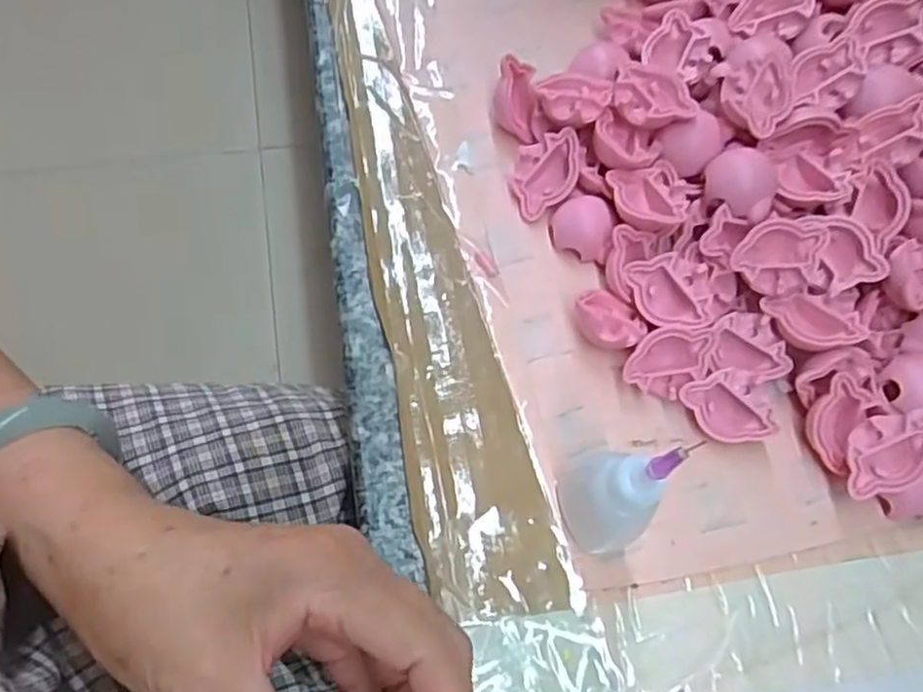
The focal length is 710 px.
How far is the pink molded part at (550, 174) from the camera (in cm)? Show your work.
Endpoints: (544, 135), (543, 217)
Real span ~ 3.6 cm
Span in pixels = sqrt((544 - 543)**2 + (217 - 135)**2) = 82 px
Depth = focal length * real span / span in pixels = 710 * 3.6 / 82 = 31.2 cm
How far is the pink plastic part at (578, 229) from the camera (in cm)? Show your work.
Endpoints: (583, 193), (583, 262)
Real span ~ 3.0 cm
Span in pixels = 262 - 193 = 69 px
Depth = focal length * real span / span in pixels = 710 * 3.0 / 69 = 30.9 cm
